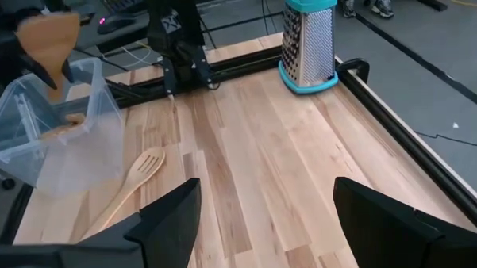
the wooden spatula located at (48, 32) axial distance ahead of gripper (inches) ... 10.7
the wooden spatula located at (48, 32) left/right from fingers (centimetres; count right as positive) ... -27.7
